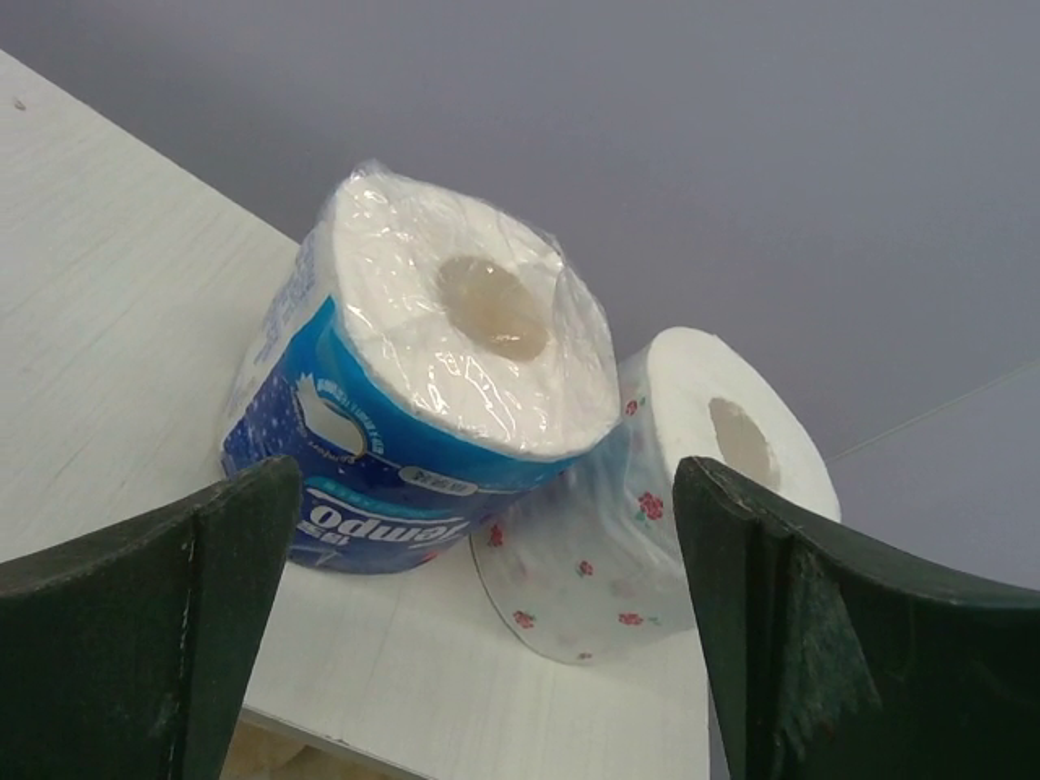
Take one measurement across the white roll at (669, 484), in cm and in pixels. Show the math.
Physical size ≈ 14.9 cm
Opposite edges: (499, 610), (782, 402)
Size in pixels = sqrt((782 - 499)^2 + (610 - 402)^2) = 351 px
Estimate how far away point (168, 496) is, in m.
0.22
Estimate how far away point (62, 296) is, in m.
0.23
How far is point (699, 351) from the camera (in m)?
0.26
